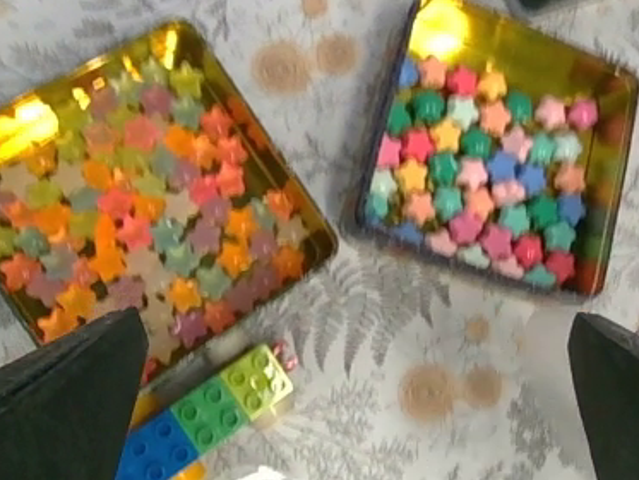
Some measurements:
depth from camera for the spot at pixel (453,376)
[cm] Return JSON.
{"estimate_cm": 49.4}
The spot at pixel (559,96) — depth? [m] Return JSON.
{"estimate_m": 0.534}
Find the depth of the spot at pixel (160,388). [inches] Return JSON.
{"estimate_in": 17.1}
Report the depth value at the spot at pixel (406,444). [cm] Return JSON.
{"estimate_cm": 48.1}
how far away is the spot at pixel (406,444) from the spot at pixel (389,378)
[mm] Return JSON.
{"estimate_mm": 45}
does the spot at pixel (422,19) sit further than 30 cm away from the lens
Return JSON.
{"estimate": true}
